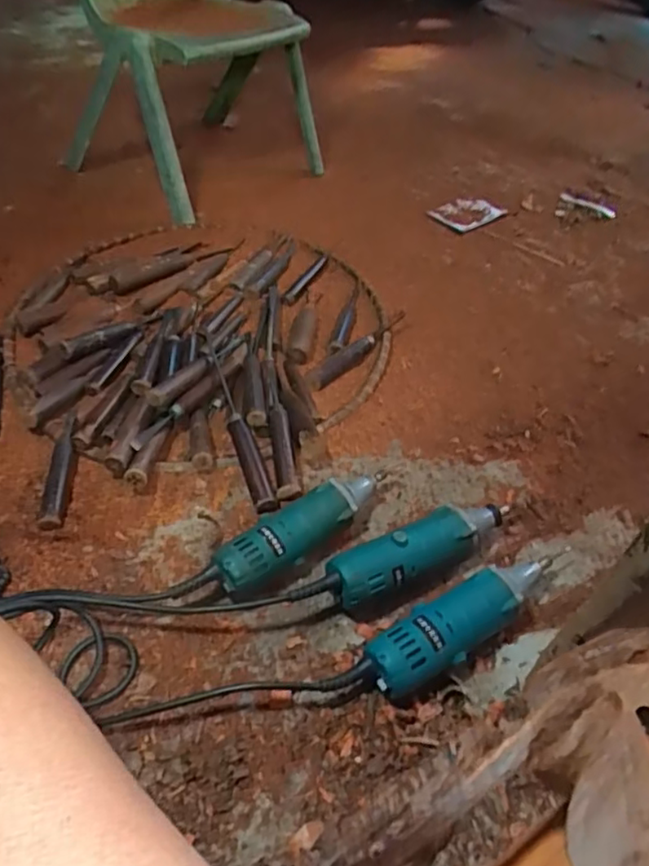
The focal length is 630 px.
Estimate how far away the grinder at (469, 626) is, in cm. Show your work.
Edges: (374, 669), (563, 552)
Actual size: about 20.3 cm
Apparent size = sqrt((563 - 374)^2 + (669 - 552)^2) = 222 px
Depth = focal length * actual size / apparent size = 630 * 20.3 / 222 = 57.6 cm
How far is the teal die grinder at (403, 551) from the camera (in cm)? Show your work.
Edges: (335, 587), (502, 512)
Actual size: about 18.1 cm
Apparent size = sqrt((502 - 335)^2 + (587 - 512)^2) = 183 px
Depth = focal length * actual size / apparent size = 630 * 18.1 / 183 = 62.3 cm
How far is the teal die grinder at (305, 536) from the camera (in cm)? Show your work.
Edges: (220, 580), (381, 475)
Actual size: about 19.3 cm
Apparent size = sqrt((381 - 220)^2 + (580 - 475)^2) = 192 px
Depth = focal length * actual size / apparent size = 630 * 19.3 / 192 = 63.3 cm
